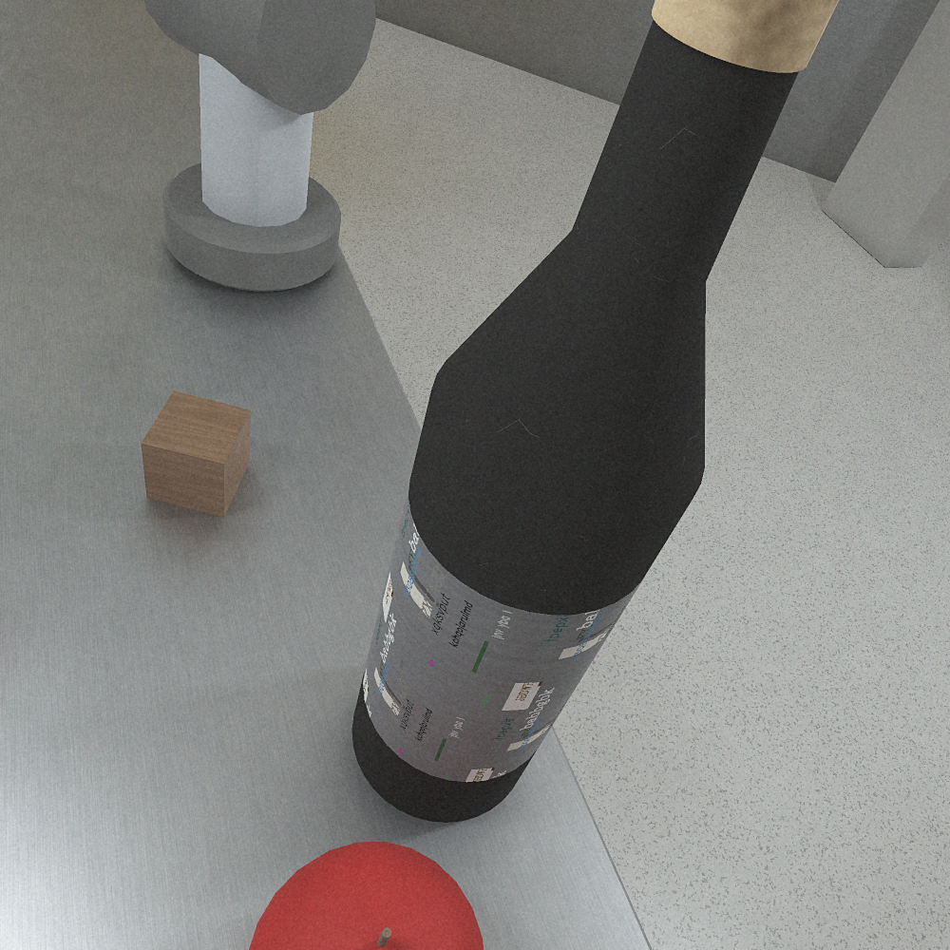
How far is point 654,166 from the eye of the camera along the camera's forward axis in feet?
0.51

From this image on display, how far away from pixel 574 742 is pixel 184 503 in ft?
2.67

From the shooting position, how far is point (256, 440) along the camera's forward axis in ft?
1.45

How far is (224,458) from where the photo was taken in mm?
378

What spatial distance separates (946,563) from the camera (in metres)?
1.49

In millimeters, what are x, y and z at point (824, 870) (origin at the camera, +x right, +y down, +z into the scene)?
(444, 504, 1042)

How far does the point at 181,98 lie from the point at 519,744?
63.0cm

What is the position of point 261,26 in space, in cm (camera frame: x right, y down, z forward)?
(-10.6, -22.3, 40.7)

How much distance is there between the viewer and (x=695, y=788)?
1.08 metres

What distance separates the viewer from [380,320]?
1.62 m

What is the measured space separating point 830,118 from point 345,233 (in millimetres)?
1648

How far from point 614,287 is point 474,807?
0.744ft

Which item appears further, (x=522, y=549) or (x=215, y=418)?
(x=215, y=418)

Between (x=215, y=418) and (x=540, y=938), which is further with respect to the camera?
(x=215, y=418)

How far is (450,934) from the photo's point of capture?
0.24 meters

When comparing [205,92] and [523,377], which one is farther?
[205,92]

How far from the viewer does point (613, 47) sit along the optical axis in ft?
8.43

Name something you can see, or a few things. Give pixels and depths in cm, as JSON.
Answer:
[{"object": "bottle", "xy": [571, 424], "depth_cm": 18.4}]
